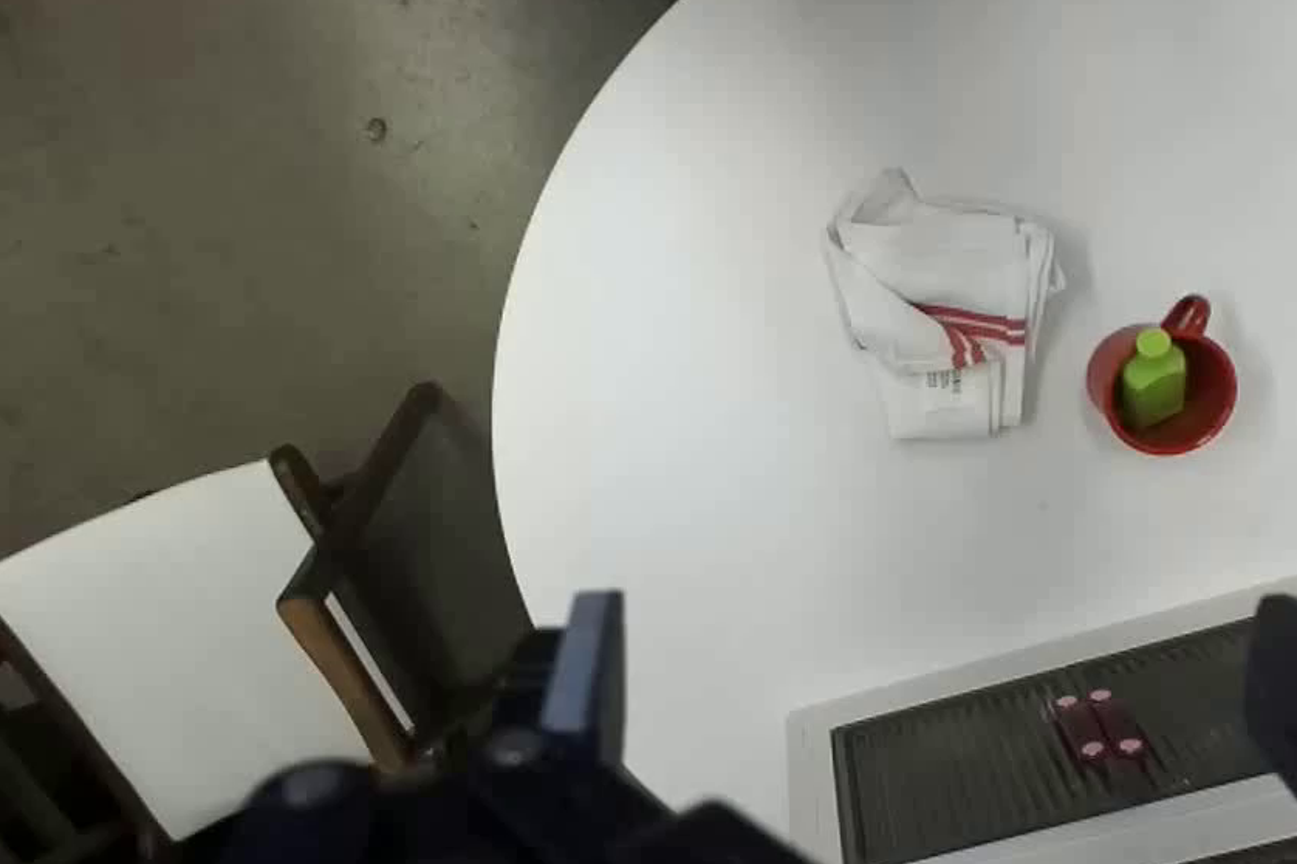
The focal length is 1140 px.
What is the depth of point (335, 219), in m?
1.742
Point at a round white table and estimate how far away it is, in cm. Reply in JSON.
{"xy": [715, 344], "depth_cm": 95.1}
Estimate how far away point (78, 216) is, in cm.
176.5
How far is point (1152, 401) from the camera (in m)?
0.885
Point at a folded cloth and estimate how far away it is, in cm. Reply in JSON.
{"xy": [949, 279], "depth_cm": 86.5}
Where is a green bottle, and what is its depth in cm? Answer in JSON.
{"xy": [1152, 390], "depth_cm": 87.7}
